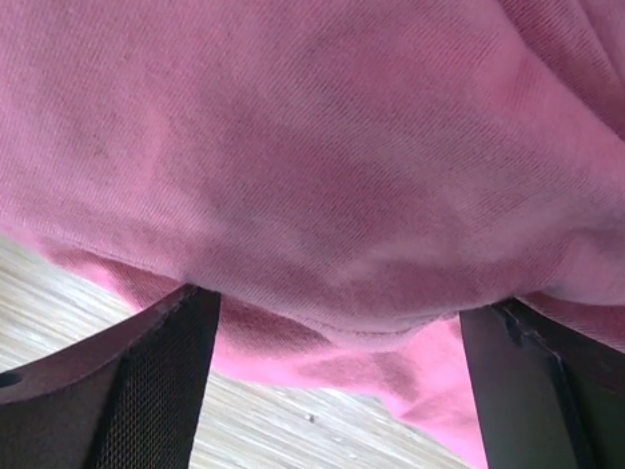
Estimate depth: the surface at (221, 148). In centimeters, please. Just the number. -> 11
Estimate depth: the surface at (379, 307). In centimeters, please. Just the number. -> 12
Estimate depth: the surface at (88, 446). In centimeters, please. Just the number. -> 8
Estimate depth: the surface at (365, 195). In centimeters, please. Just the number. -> 11
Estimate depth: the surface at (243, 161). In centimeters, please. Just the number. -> 11
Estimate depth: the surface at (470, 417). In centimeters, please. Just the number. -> 19
